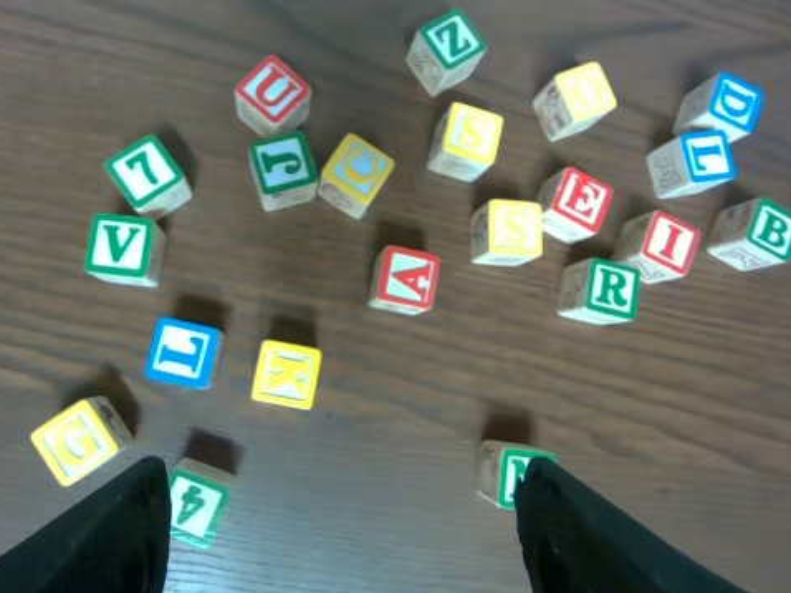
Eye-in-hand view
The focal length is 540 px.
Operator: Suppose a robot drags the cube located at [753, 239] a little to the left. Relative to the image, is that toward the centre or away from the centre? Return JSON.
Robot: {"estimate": "toward the centre"}
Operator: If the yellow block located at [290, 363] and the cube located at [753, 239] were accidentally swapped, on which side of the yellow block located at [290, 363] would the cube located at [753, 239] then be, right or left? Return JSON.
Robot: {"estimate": "left"}
